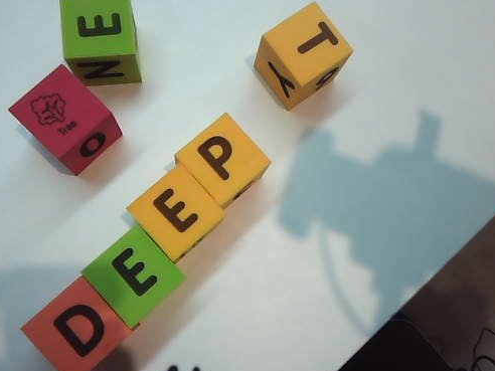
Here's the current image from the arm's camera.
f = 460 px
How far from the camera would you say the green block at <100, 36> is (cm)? 33.5
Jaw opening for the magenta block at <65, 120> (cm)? 6.8
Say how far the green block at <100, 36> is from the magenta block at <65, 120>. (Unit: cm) 6.8
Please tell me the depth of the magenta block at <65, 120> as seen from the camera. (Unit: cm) 32.2
